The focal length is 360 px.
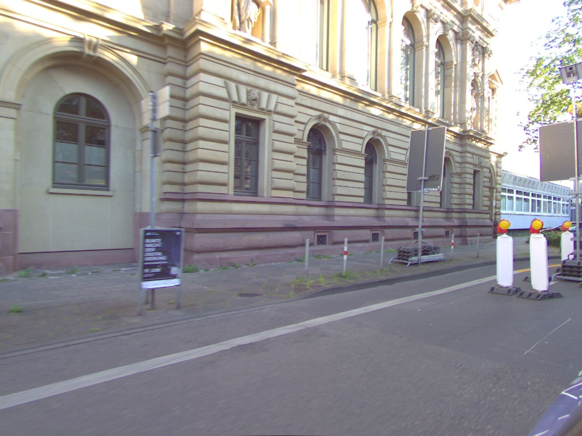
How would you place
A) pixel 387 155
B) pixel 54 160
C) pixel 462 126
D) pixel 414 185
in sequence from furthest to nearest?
pixel 462 126 > pixel 387 155 > pixel 414 185 > pixel 54 160

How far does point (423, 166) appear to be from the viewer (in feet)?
39.1

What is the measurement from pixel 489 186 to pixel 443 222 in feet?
18.7

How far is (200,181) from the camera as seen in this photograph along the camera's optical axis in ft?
29.4

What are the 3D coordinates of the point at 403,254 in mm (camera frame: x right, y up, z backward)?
(3469, -1097, -11256)

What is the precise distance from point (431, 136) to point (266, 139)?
17.8 ft

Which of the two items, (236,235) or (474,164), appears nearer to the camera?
(236,235)

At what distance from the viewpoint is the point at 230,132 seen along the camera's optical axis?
9.52m

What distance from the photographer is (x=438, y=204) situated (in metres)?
17.8

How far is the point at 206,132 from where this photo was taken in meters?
8.96

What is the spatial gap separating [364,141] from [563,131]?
19.6 feet

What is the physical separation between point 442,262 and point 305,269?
5055 millimetres

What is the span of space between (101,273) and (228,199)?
11.1 ft

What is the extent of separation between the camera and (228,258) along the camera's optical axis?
9267 millimetres

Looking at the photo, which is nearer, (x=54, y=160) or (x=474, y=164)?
(x=54, y=160)

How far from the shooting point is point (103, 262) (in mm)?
8876

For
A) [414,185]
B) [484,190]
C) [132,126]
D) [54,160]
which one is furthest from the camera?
[484,190]

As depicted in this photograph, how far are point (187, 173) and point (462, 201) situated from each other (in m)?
15.5

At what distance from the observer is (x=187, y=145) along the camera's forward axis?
31.0 feet

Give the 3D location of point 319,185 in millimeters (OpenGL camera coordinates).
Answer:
(1047, 1147, -13136)

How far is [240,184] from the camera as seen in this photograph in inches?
404

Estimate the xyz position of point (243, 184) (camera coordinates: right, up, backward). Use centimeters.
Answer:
(-165, 112, -1252)

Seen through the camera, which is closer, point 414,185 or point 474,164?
point 414,185
